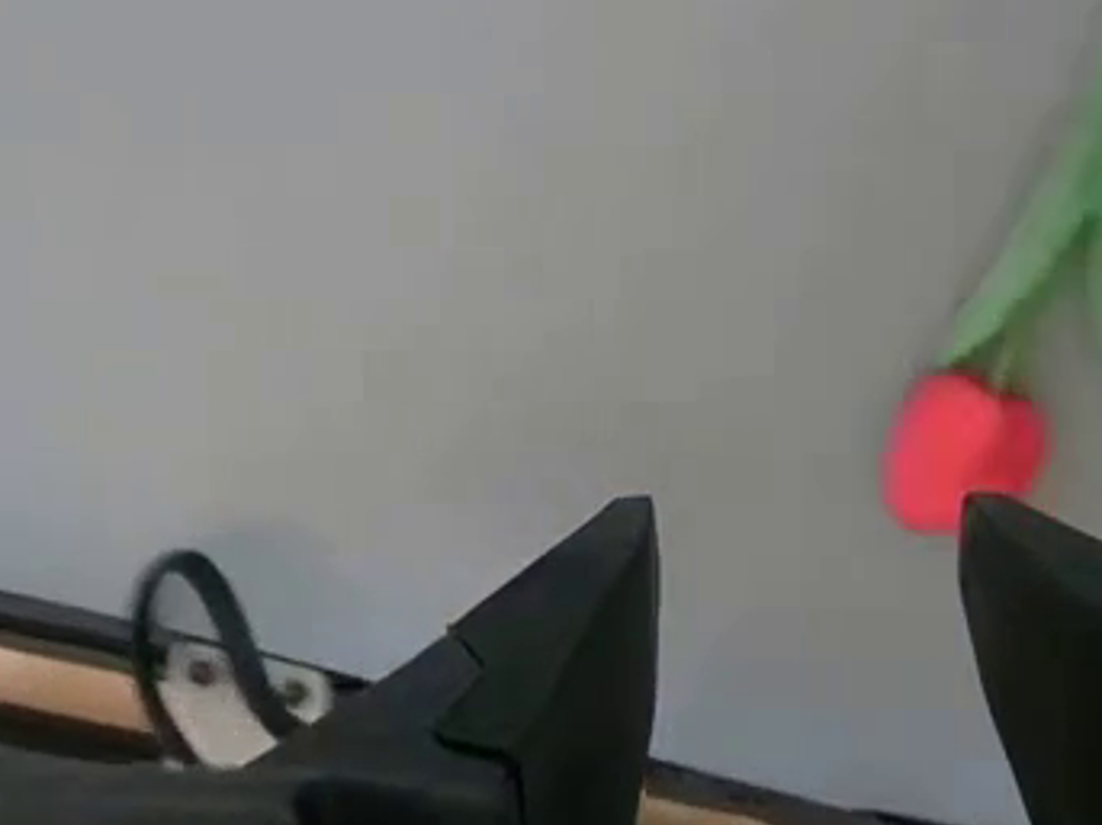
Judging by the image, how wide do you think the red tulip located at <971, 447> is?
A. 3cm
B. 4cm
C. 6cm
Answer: B
